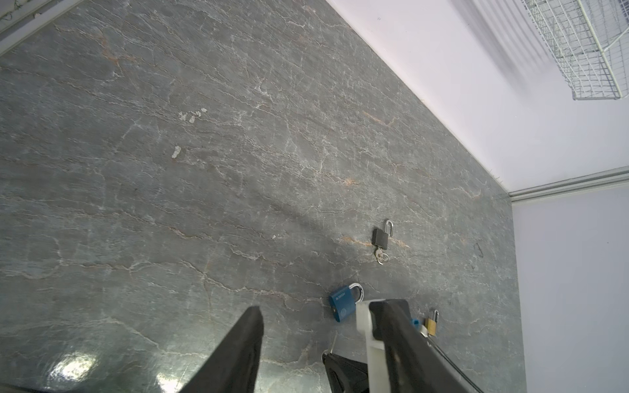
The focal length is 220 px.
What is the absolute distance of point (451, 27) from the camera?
51.2 centimetres

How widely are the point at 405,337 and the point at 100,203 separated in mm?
301

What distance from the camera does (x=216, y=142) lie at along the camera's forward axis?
30.5cm

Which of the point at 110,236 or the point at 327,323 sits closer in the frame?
the point at 110,236

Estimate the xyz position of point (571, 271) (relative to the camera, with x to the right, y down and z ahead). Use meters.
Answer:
(0.730, 0.212, 0.634)

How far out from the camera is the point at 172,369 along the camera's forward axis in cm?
22.8

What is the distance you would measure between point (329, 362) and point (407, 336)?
249 millimetres

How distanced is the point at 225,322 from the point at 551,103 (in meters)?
0.865

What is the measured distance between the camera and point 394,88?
22.61 inches

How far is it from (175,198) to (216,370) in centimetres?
25.2

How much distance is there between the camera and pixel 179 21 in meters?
0.318

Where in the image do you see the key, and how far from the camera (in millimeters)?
[333,343], 325 millimeters

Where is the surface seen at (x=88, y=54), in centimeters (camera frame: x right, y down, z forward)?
(-26.5, -15.0, 25.3)

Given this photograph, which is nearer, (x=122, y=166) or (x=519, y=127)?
(x=122, y=166)

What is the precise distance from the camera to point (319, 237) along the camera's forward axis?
1.164ft

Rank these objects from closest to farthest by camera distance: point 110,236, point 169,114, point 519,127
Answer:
1. point 110,236
2. point 169,114
3. point 519,127

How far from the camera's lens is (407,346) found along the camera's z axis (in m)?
0.070

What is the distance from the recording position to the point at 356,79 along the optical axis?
1.644ft
